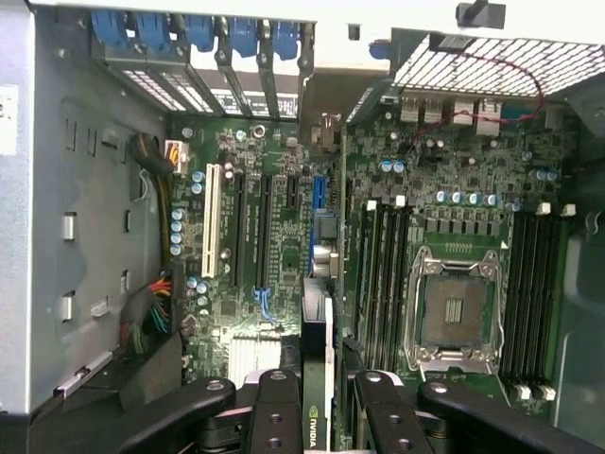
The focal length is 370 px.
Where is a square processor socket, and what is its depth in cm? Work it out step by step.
Pixel: (452, 307)
Edge pixels: (452, 366), (455, 259)
Span in pixels = √((455 - 452)² + (366 - 259)²) = 107 px
Actual span ≈ 8.6 cm
Distance = focal length × actual span / span in pixels = 370 × 8.6 / 107 = 29.7 cm
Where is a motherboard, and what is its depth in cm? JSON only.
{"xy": [284, 237], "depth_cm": 29.6}
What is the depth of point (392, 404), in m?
0.091
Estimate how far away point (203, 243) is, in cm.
28.2
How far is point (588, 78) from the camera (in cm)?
21.6
